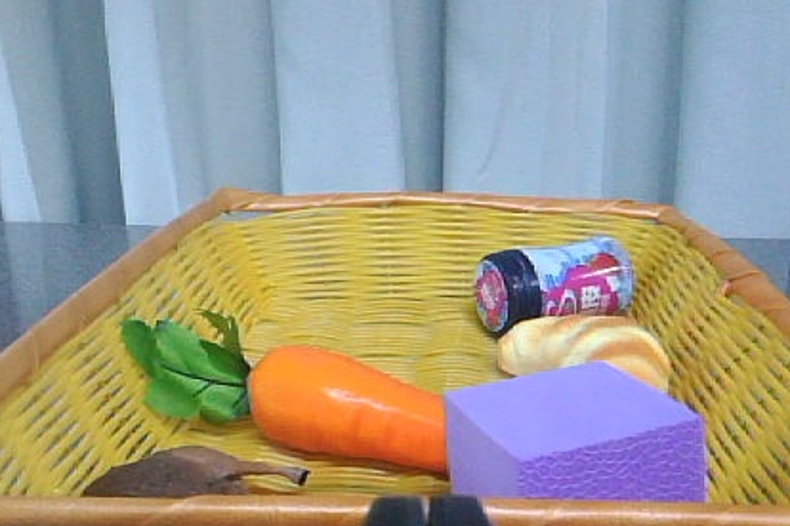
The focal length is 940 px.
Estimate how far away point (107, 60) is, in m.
0.72
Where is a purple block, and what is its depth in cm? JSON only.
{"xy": [586, 431], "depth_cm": 26.0}
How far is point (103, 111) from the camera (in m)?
0.74
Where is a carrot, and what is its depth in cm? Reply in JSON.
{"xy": [323, 403], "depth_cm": 36.5}
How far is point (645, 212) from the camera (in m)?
0.56
